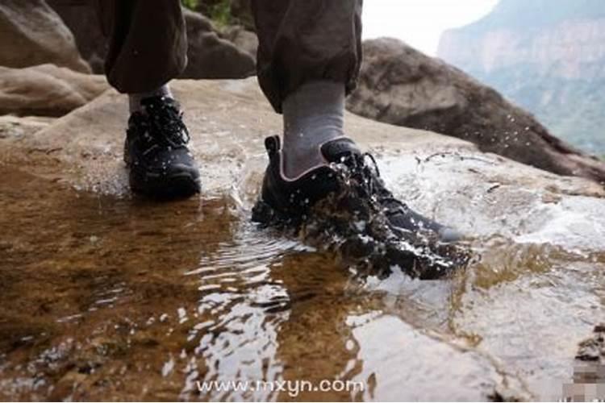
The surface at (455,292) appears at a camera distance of 108 cm.
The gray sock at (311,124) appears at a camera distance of 131 cm.
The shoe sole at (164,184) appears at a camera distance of 148 cm.
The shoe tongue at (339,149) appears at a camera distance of 127 cm.
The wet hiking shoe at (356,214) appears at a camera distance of 120 cm.
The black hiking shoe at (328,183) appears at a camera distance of 124 cm.
